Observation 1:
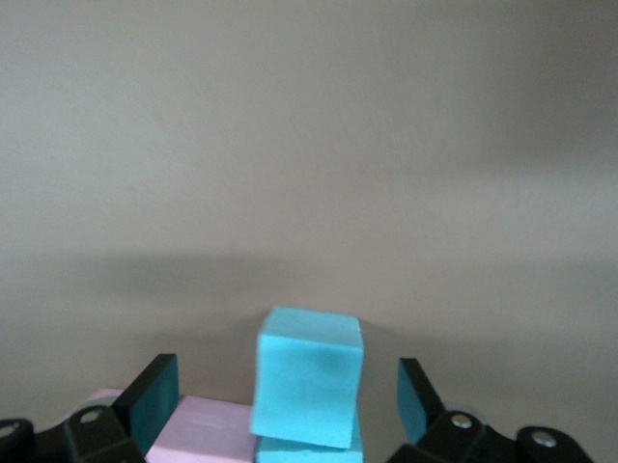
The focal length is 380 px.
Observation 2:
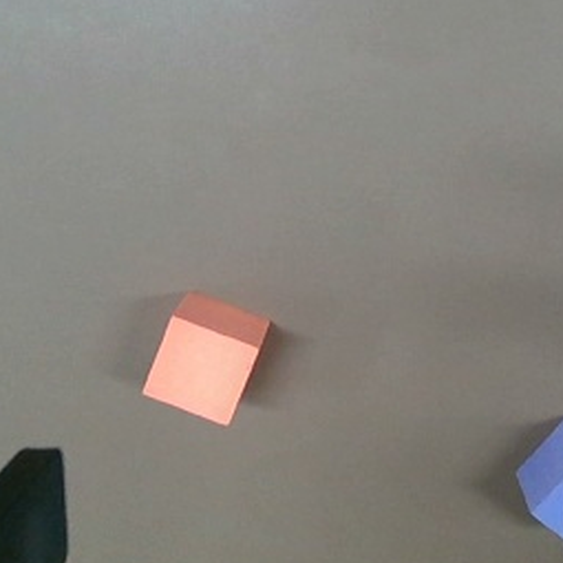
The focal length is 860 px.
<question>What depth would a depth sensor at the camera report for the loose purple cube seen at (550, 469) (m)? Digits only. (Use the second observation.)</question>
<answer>0.600</answer>
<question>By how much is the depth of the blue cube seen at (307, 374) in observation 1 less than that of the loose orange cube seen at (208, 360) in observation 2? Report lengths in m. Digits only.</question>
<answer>0.362</answer>
